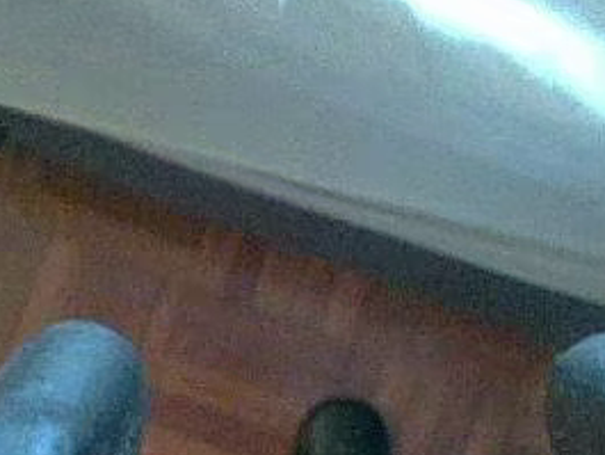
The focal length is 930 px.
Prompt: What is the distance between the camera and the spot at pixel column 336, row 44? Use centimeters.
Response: Maybe 29.0 cm.

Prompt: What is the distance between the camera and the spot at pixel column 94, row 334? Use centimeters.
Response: Maybe 9.4 cm.

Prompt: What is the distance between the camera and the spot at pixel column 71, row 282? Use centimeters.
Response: Maybe 65.2 cm.

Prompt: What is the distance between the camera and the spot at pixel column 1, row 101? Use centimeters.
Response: Maybe 41.1 cm.

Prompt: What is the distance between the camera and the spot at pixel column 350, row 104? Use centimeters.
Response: Maybe 31.5 cm.

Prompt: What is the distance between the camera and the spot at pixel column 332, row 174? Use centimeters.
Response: Maybe 37.6 cm.

